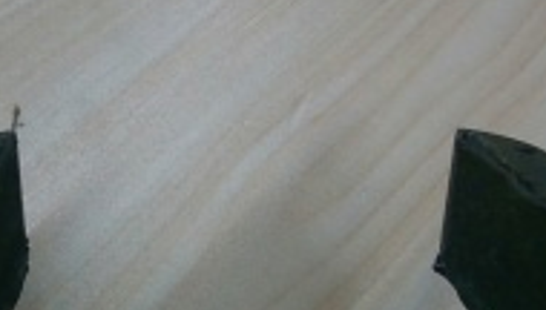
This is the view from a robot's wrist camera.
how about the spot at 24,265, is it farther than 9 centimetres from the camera yes
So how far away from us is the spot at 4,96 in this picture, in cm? 12.2 centimetres
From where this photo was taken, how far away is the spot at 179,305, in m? 0.115 metres
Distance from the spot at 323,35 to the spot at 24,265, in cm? 8.4 centimetres
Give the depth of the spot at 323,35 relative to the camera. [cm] 14.9 centimetres
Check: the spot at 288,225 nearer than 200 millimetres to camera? yes
